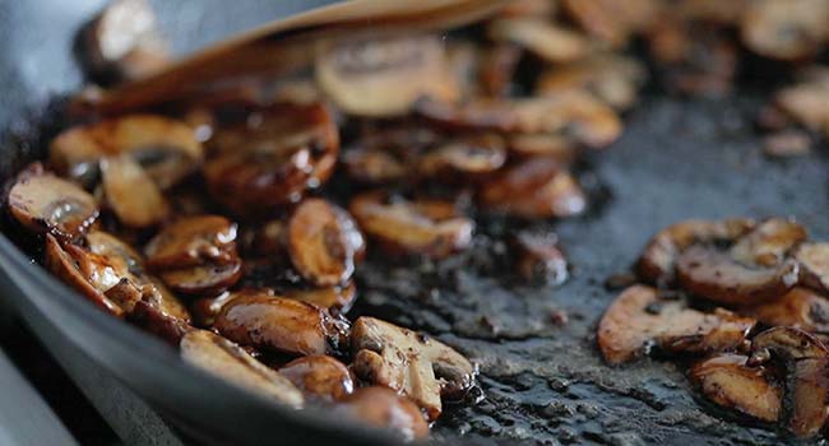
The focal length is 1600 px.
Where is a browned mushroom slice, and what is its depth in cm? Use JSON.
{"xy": [665, 326], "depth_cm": 35.9}
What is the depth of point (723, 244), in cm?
38.5
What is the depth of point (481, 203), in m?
0.407
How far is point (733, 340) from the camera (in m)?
0.349
